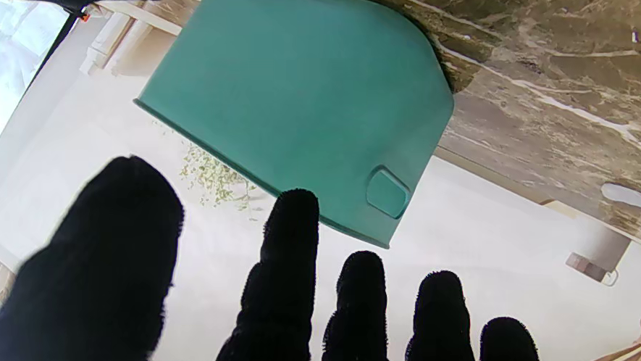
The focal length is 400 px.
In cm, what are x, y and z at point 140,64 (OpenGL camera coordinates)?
(-40.6, 25.8, -91.3)

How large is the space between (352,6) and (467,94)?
0.131m

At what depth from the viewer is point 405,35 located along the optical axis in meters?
0.271

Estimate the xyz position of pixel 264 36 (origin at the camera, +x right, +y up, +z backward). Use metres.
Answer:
(-0.041, 0.104, -0.296)

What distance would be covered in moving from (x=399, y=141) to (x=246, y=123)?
0.108m

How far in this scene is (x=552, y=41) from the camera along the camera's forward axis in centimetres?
21.7

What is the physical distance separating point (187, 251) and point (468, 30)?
0.657 meters

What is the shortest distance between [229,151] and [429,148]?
0.172 metres

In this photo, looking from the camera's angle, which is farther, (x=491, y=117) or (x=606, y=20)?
(x=491, y=117)

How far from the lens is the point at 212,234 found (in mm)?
751

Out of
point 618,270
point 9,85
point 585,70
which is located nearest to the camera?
point 585,70

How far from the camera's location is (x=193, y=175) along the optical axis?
31.33 inches

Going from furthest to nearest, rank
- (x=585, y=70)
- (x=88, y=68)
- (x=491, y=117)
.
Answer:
(x=88, y=68), (x=491, y=117), (x=585, y=70)

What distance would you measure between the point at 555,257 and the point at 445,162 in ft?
0.685

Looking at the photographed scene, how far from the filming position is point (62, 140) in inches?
37.64

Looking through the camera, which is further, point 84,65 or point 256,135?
point 84,65

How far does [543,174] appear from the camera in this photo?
1.386ft

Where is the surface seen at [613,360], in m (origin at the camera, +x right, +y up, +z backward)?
(0.371, -0.228, -0.478)

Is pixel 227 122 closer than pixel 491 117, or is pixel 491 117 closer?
pixel 227 122

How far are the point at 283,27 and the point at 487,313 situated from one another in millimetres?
474

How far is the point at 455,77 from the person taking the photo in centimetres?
32.5

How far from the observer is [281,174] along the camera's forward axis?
0.822 ft

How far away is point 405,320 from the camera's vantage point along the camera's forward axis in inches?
22.92
